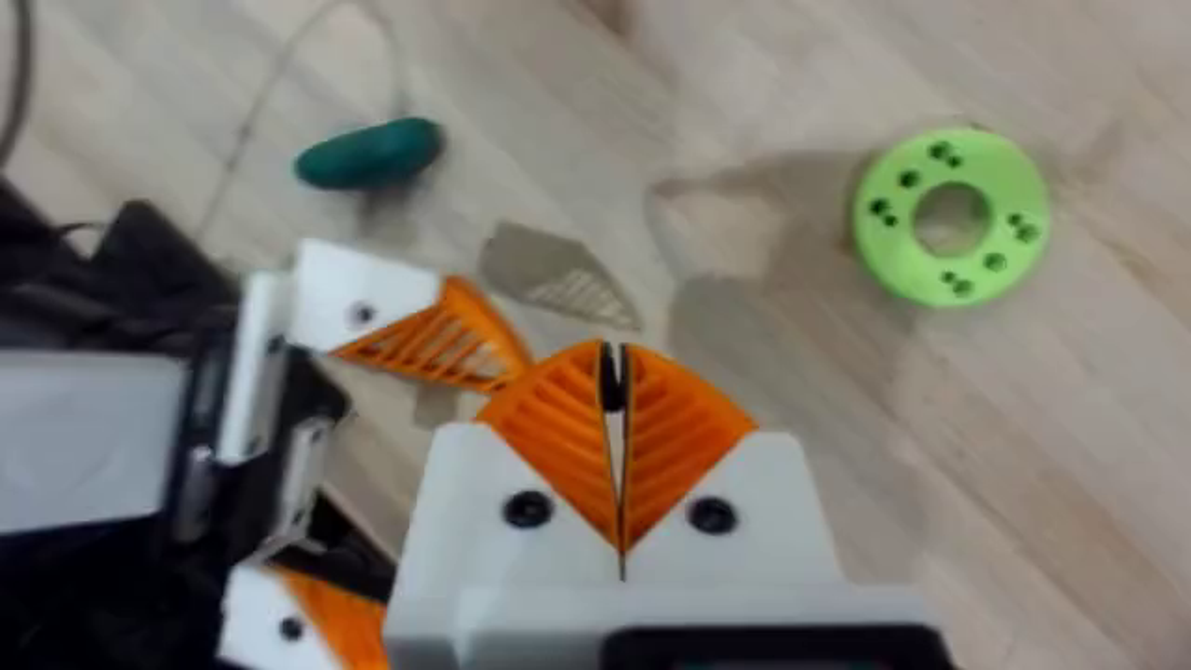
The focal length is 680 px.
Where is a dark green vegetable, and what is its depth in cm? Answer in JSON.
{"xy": [367, 153], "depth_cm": 37.8}
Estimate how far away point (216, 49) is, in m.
0.42
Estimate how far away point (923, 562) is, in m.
0.39
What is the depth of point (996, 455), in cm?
37.4
